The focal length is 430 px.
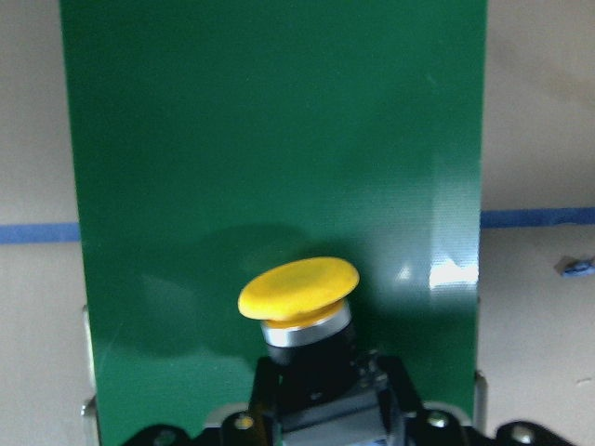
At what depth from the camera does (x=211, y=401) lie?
0.550 ft

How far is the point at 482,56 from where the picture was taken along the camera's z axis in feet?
0.509

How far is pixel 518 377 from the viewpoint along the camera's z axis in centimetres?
26.0

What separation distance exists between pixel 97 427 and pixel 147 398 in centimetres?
2.3

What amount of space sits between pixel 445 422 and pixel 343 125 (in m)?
0.100

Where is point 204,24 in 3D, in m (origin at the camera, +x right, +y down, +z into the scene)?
(-0.033, -0.068, 0.147)

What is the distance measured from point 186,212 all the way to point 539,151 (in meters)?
0.197

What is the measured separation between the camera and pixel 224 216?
157mm

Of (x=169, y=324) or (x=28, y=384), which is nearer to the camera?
(x=169, y=324)

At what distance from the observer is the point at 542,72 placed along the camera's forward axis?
0.234 m

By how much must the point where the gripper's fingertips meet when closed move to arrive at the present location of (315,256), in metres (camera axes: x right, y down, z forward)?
(-0.007, -0.046, 0.001)

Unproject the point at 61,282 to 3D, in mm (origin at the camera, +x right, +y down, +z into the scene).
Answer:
(-127, 32, 228)

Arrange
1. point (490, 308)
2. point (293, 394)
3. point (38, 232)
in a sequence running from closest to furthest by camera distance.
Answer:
point (293, 394) < point (38, 232) < point (490, 308)

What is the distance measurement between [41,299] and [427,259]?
7.82 inches

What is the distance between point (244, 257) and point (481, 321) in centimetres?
16.3

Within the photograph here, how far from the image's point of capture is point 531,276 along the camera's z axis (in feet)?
0.822

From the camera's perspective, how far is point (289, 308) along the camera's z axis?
0.452ft

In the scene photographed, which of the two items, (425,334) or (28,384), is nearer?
(425,334)

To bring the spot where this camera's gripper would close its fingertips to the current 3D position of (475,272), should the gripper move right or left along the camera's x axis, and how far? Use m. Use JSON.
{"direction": "right", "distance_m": 0.056}

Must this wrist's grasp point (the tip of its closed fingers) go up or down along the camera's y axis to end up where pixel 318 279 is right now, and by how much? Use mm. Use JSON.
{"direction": "up", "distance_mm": 39}

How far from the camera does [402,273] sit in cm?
16.5

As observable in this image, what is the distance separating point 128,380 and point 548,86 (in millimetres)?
252

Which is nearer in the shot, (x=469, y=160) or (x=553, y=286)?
(x=469, y=160)

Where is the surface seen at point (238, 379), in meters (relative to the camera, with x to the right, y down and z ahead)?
(-0.024, 0.061, 0.167)

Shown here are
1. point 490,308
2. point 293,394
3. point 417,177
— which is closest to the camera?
point 293,394

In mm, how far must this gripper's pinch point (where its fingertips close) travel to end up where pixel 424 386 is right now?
40

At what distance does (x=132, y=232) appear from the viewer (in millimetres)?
155
